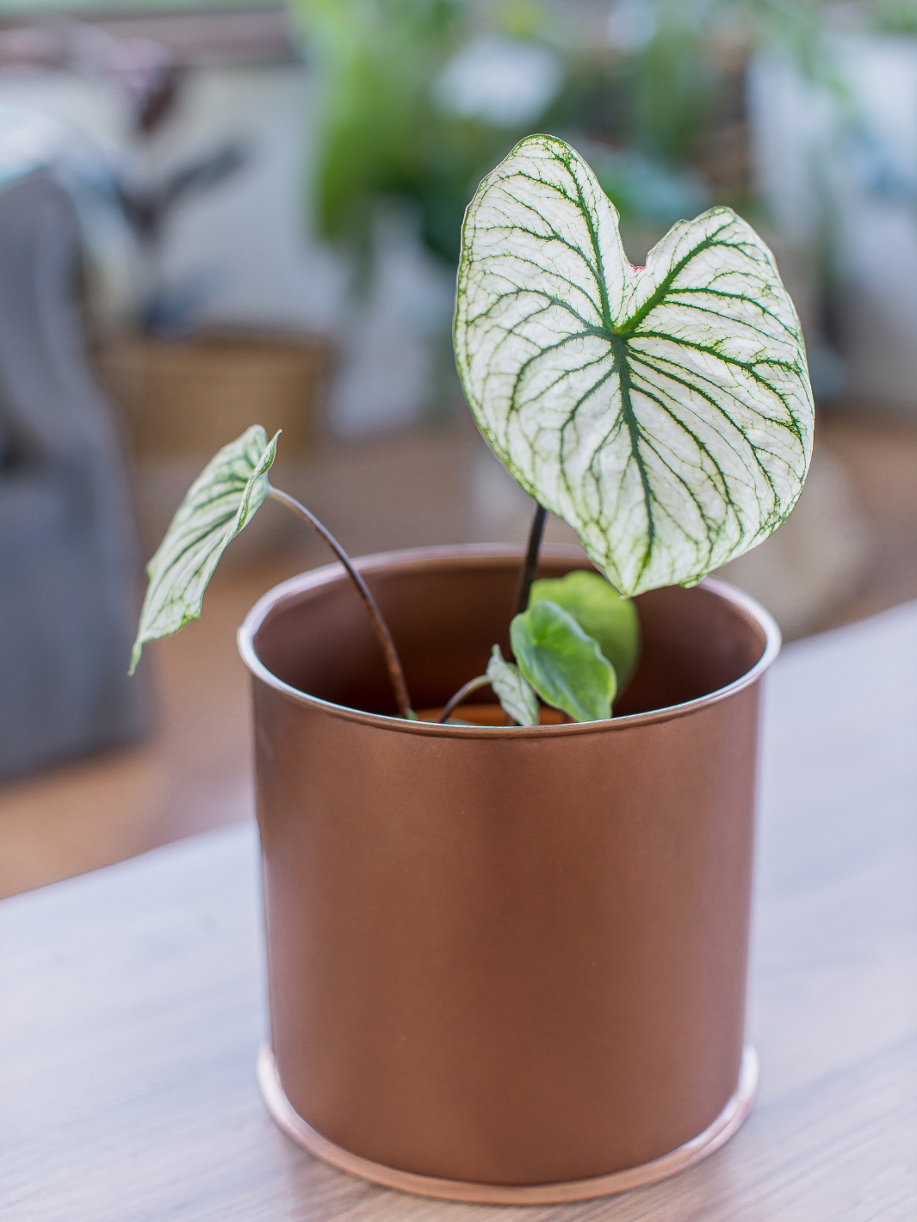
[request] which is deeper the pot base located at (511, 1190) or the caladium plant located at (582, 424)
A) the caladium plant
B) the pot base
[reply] B)
